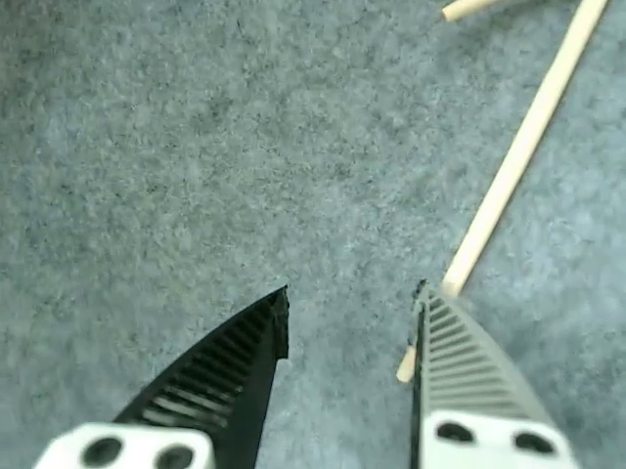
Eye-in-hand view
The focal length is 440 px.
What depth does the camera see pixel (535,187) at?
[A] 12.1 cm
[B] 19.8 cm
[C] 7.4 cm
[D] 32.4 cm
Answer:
A
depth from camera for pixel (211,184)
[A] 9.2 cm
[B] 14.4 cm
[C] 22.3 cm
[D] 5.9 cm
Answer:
B
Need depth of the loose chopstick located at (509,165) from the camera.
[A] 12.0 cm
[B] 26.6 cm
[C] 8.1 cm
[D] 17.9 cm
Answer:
A
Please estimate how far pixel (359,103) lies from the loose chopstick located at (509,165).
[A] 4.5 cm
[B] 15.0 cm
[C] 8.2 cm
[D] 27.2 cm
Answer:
A
